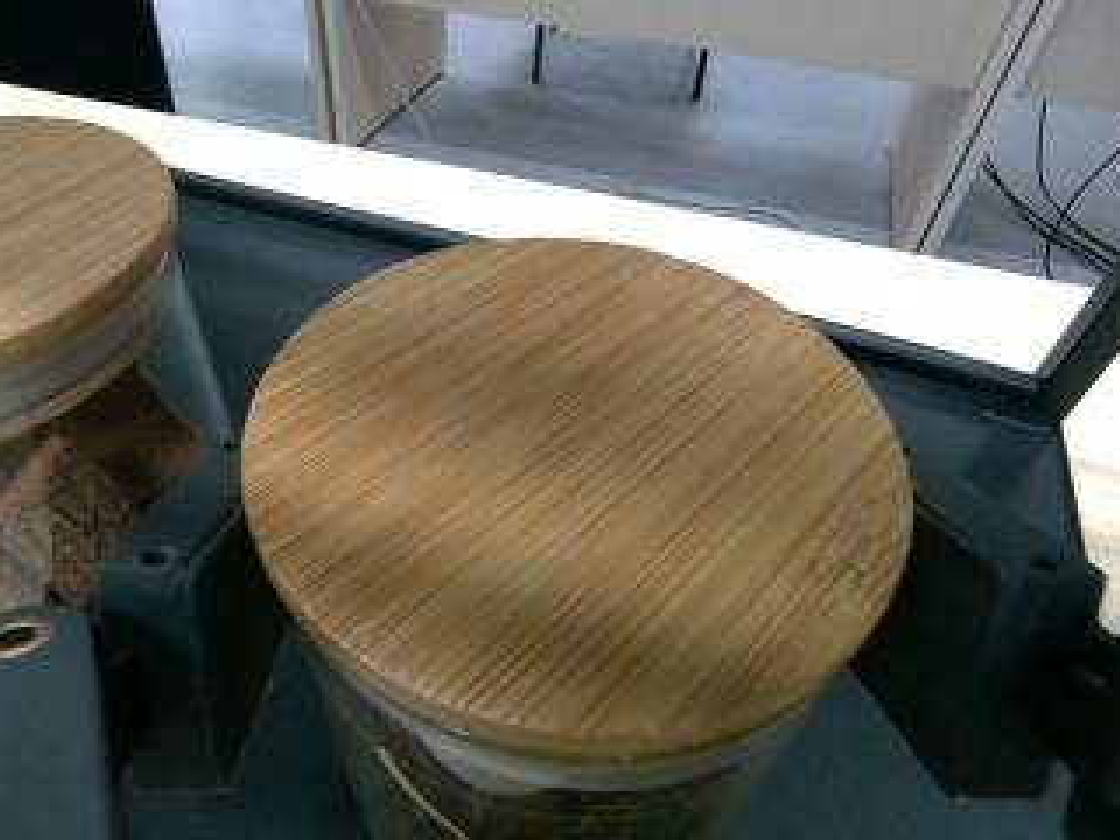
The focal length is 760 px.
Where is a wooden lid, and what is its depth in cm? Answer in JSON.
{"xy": [572, 463], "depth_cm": 6.4}
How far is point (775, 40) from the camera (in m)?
1.300
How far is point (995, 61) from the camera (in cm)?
118.1
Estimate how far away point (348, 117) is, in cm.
162.0
